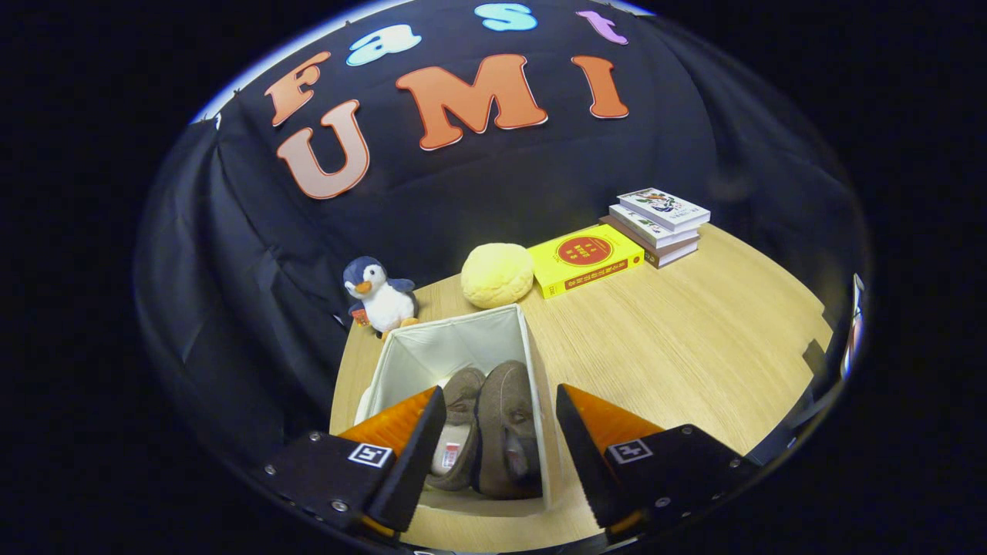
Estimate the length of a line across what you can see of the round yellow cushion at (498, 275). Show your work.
Actual size ≈ 15.6 cm
Opposite edges: (459, 275), (533, 275)
Apparent size = 533 − 459 = 74 px
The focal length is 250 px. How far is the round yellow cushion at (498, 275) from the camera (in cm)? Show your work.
Depth = focal length × actual size ÷ apparent size = 250 × 15.6 ÷ 74 = 52.7 cm
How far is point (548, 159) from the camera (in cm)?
63.7
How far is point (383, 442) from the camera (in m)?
0.076
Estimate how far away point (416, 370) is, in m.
0.344
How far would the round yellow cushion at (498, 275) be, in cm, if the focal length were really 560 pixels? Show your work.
Depth = focal length × actual size ÷ apparent size = 560 × 15.6 ÷ 74 = 118.1 cm
